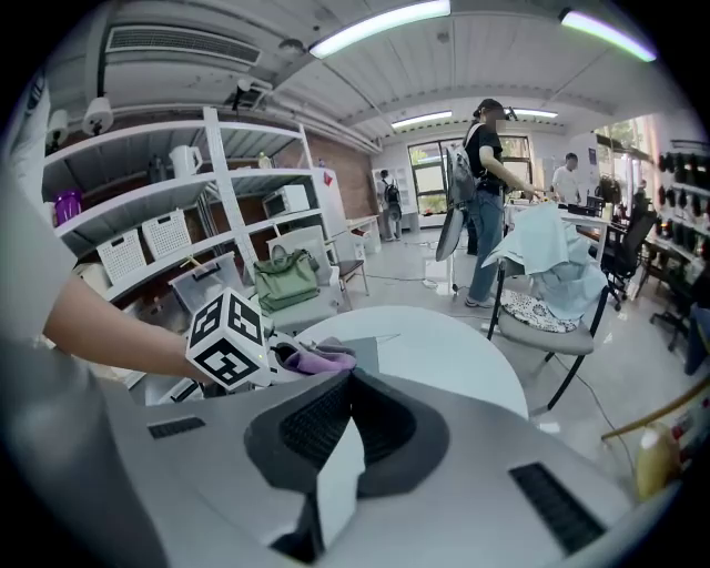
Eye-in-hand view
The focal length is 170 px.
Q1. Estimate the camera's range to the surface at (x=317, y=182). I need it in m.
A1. 1.65

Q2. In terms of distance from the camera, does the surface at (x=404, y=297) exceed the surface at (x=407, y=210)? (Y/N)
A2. N

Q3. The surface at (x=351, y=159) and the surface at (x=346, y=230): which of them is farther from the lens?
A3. surface at (x=351, y=159)

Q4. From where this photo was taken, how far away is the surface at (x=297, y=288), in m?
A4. 1.09

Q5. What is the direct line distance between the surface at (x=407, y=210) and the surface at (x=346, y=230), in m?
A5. 2.88

